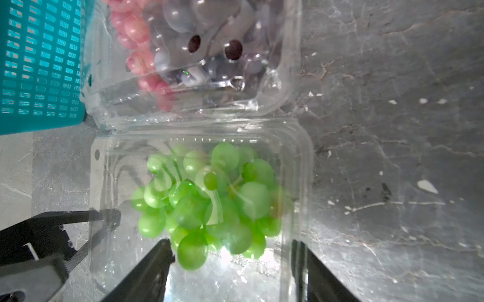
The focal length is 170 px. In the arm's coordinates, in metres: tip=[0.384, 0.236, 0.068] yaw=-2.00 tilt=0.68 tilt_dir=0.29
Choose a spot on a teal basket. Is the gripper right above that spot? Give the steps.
Teal basket: at (41, 104)
Where the gripper would land: (265, 217)
Gap right in the image: about -0.295 m
Gap up in the image: about 0.113 m
Image right, in the arm's axes = (cos(yaw), sin(yaw)) = (cos(-2.00), sin(-2.00)) = (-0.416, -0.909)
Image up, in the arm's axes = (-sin(yaw), cos(yaw)) = (0.909, -0.416)
Move = gap right * image right + gap up * image up = -0.295 * (-0.416, -0.909) + 0.113 * (0.909, -0.416) = (0.225, 0.221) m
New position = tip + move = (0.384, 0.236) + (0.225, 0.221) = (0.609, 0.457) m
Length of the move = sqrt(0.225^2 + 0.221^2) = 0.315 m
Lined up (within 0.02 m)? 0.315 >= 0.02, so no
